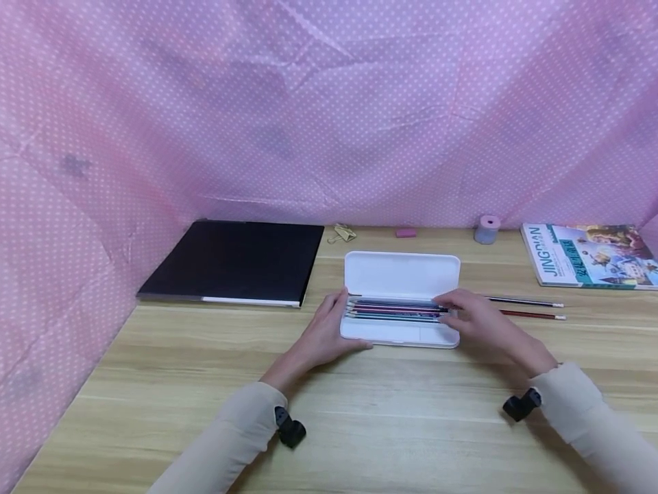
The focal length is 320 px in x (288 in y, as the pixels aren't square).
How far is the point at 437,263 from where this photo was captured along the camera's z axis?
0.533 m

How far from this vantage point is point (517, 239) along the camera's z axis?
64.1cm

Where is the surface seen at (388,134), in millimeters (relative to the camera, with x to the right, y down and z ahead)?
(99, -209, 523)

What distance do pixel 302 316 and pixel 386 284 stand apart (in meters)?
0.165

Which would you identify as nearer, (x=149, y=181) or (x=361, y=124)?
(x=361, y=124)

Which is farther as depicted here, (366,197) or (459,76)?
(366,197)

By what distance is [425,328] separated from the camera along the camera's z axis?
0.522 meters

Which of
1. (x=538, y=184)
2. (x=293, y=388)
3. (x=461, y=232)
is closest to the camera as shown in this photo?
(x=293, y=388)

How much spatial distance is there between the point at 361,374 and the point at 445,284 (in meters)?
0.218

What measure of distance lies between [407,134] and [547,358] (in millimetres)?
423

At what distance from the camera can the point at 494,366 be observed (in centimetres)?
46.7

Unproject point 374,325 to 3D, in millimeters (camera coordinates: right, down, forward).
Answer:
(79, 150, 544)

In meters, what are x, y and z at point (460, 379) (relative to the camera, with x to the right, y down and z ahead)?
(0.201, 0.227, 0.464)

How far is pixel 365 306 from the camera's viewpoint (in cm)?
57.6

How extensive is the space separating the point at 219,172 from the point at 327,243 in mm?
263

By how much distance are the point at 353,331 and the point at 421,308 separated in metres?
0.128

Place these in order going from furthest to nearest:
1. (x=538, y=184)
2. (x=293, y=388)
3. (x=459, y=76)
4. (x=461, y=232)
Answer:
(x=461, y=232) → (x=538, y=184) → (x=293, y=388) → (x=459, y=76)

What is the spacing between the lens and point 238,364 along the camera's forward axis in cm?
54.5

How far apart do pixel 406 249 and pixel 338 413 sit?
0.362 m

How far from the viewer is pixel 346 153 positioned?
56.5 centimetres

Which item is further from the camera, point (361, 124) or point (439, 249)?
point (439, 249)

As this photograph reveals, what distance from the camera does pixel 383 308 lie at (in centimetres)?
56.8

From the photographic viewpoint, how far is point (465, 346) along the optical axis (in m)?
0.492
